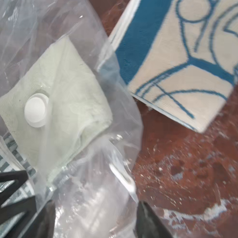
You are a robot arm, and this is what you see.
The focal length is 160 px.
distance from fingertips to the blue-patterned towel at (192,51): 23.4 centimetres
